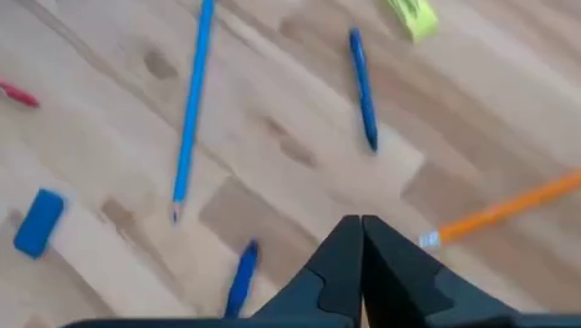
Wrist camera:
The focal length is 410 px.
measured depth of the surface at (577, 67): 0.25 m
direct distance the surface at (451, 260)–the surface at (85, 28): 0.33 m
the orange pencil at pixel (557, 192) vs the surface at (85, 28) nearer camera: the orange pencil at pixel (557, 192)
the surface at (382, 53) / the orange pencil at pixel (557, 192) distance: 0.15 m
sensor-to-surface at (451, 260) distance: 0.25 m
